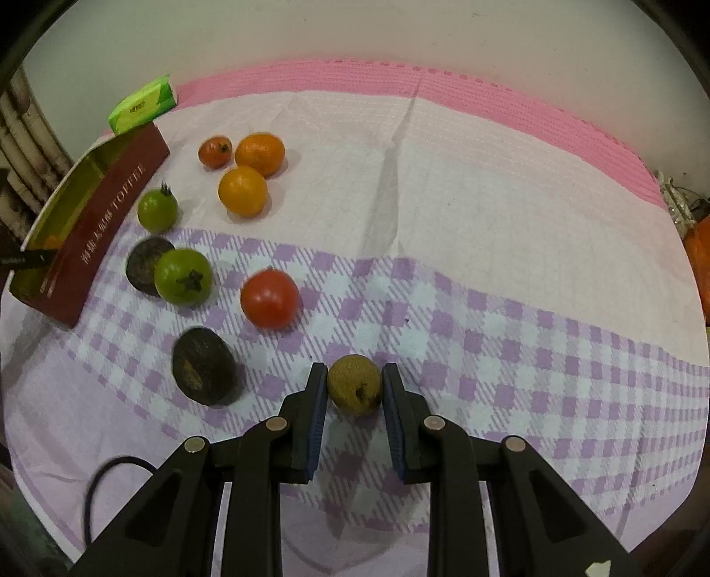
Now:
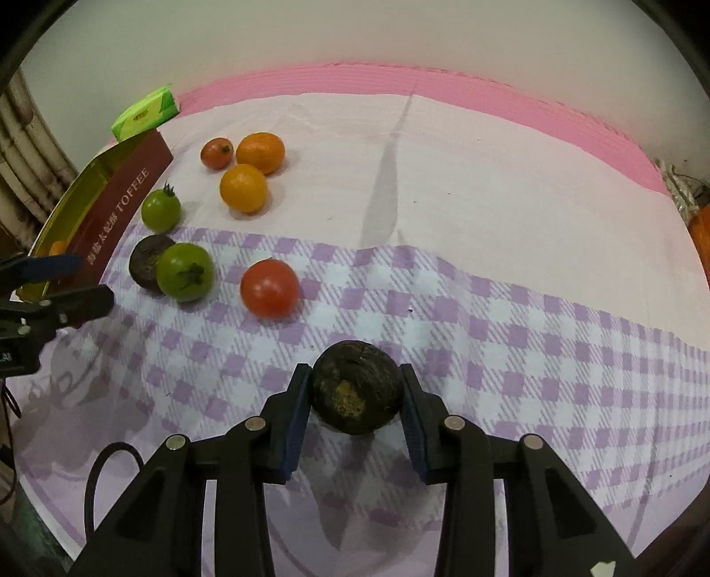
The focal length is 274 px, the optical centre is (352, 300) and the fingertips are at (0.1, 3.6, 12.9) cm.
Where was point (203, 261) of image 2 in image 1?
[202, 267]
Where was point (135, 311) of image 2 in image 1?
[131, 314]
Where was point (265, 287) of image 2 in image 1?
[265, 298]
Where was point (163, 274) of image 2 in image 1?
[161, 279]
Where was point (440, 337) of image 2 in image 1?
[437, 350]
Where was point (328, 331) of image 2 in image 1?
[326, 341]
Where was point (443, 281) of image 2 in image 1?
[441, 295]
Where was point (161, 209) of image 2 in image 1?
[158, 209]
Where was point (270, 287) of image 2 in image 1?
[270, 298]
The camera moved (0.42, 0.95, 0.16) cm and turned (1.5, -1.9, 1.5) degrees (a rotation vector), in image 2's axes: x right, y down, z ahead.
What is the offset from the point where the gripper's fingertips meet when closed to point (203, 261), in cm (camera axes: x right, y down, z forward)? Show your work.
Match in image 1: (202, 267)
Lens distortion: noticeable, but triangulation still works here
With the camera's turn undone = (202, 267) rotated by (-1.5, 1.9, -1.5) degrees = (213, 279)
Shift in y = 279 − 261 = 18 px
Pixels from centre = 279 − 300 = -21 px
Depth = (focal length × move down − pixels from centre × move ahead) ÷ shift = (274 × 0.95 − (-21) × 0.16) ÷ 18 = (260.3 − (-3.36)) ÷ 18 = 263.66 ÷ 18 = 14.6 cm
Right of the camera ≈ -9.0 cm
Down from the camera ≈ -2.4 cm
From the fingertips = (right, down, depth) − fingertips = (-9.0, -2.4, 14.6) − (0.1, 3.6, 12.9) = (-9.1, -6.0, 1.7) cm
Between the fingers? no
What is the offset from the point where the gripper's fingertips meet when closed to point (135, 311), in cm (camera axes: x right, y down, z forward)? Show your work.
Match in image 1: (131, 314)
Lens distortion: too large to triangulate
Depth by eye ≈ 15.3 cm
Right of the camera ≈ -15.9 cm
Down from the camera ≈ 0.8 cm
From the fingertips = (right, down, depth) − fingertips = (-15.9, 0.8, 15.3) − (0.1, 3.6, 12.9) = (-16.0, -2.8, 2.4) cm
Between the fingers? no
